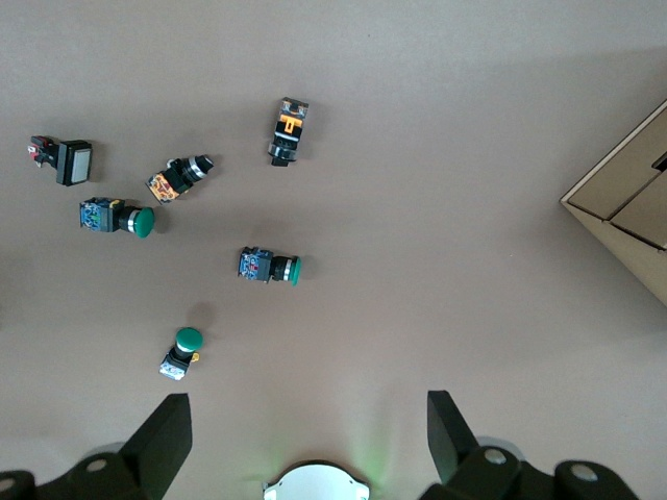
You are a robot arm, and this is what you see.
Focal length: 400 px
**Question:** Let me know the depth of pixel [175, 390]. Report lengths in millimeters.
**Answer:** The camera is 633 mm from pixel [175, 390].

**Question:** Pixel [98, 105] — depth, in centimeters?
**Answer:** Its depth is about 46.3 cm.

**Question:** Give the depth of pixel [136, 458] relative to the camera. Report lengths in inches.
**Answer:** 4.4 in or so.

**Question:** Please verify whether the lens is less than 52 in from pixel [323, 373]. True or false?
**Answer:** True.

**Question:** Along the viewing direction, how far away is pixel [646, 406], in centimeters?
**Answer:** Looks like 67.0 cm.

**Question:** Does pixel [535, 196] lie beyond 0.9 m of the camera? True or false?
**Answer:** False.

